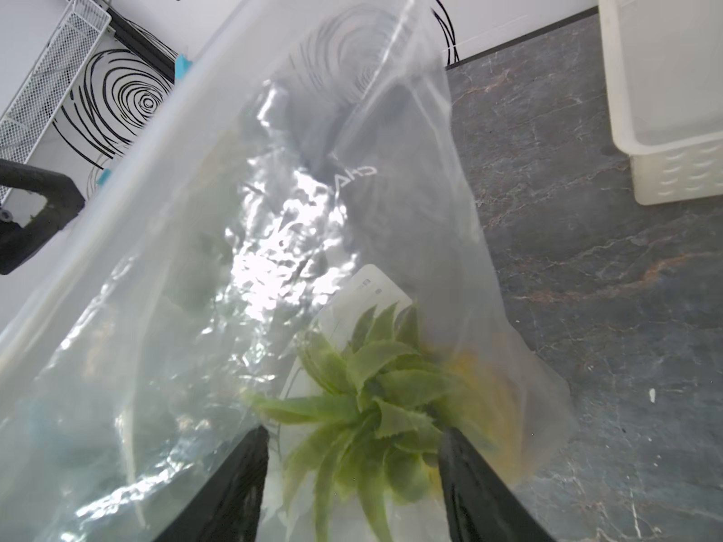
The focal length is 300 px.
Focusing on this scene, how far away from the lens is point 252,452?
8.0 centimetres

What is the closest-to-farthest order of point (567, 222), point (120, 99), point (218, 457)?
point (218, 457), point (567, 222), point (120, 99)

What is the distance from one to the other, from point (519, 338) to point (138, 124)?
0.83m

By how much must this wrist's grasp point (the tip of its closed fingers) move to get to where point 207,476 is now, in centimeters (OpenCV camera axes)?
(-8.0, 5.2, 6.3)

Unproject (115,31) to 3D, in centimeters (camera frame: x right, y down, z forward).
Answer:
(-50.5, -45.8, 60.2)

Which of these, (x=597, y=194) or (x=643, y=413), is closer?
(x=643, y=413)

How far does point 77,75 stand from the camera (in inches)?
20.32

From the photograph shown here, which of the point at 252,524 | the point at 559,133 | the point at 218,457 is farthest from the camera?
the point at 559,133

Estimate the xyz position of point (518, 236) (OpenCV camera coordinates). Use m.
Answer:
(0.162, -0.033, 0.318)

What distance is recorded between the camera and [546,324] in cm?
27.6

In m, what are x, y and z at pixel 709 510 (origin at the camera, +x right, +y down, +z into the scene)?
(0.213, 0.137, 0.192)

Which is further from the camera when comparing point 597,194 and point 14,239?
point 597,194

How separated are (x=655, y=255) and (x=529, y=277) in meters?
0.09

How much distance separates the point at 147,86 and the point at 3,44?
0.21m

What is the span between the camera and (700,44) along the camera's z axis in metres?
0.28

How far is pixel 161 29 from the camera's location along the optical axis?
0.60 meters

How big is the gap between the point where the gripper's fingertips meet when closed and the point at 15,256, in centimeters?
15.6

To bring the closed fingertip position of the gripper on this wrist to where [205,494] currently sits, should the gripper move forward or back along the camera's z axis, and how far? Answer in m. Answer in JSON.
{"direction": "back", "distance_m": 0.030}

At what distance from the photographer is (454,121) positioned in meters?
0.42

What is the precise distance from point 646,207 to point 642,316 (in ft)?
0.29

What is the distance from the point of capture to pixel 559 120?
0.34 m

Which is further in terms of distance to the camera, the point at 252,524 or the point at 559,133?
the point at 559,133

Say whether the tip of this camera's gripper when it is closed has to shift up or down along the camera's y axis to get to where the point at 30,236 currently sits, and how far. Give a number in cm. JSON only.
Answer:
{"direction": "up", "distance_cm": 6.4}

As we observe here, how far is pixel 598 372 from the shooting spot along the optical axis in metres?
0.24

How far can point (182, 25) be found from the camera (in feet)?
1.90

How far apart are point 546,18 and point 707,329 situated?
396mm
